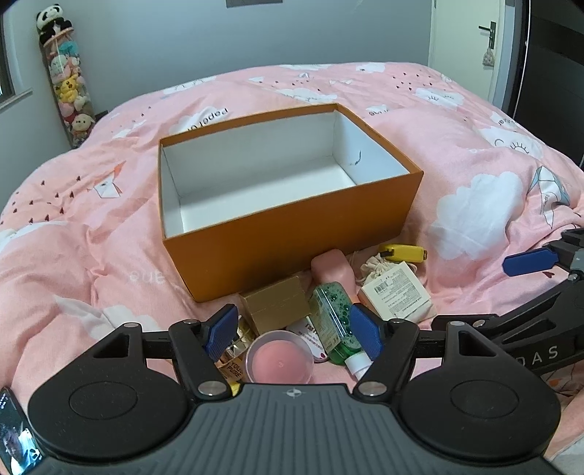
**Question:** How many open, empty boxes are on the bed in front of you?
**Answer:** There is one open, empty box on the bed.

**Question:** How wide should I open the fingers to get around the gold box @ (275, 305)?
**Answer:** 2.4 inches

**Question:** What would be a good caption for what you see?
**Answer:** An empty orange-brown box and a pile of small items on a pink bedspread, seen past a black gripper.

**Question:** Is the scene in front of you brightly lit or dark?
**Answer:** Brightly lit

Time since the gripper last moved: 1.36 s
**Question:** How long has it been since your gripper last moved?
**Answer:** 1.36 s

